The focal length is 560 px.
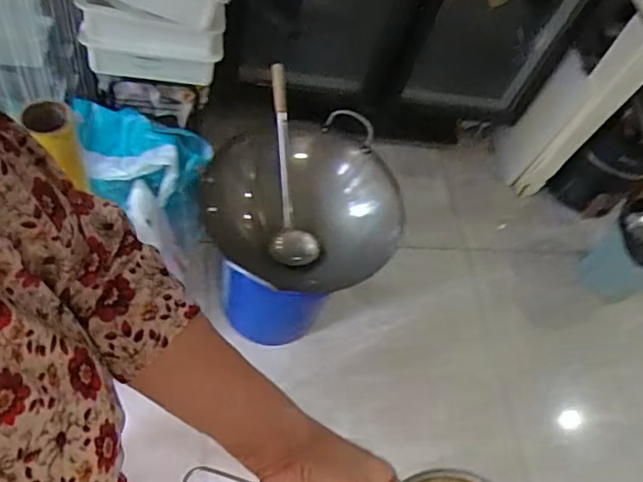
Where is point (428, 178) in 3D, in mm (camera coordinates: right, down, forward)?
(343, -201, 1799)

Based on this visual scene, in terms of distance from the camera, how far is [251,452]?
0.39 metres

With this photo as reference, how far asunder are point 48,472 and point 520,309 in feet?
5.27

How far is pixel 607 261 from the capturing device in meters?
1.78

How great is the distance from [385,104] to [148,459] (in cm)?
122.0

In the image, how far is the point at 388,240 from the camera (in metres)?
1.13

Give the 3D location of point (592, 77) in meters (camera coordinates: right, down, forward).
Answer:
(0.786, -0.474, 1.630)

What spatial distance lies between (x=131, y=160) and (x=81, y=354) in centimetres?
91.1

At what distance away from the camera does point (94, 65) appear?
4.130 ft

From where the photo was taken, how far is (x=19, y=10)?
3.341 ft

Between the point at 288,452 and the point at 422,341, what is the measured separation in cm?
121.3

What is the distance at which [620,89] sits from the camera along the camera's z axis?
1.60 metres

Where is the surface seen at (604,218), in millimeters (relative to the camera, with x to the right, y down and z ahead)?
(910, -74, 1808)

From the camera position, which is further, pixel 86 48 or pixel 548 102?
pixel 548 102

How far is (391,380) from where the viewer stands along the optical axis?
4.856 feet

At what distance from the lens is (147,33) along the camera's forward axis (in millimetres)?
1145

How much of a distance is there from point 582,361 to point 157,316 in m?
1.54

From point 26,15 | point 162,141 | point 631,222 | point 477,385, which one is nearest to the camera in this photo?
point 26,15

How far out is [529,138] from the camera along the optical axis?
182.0 centimetres

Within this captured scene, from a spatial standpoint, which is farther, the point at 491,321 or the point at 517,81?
the point at 517,81

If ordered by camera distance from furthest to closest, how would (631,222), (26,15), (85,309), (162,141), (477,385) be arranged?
(631,222) → (477,385) → (162,141) → (26,15) → (85,309)

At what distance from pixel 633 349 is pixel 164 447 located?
135.0cm

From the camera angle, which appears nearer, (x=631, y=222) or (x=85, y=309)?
(x=85, y=309)
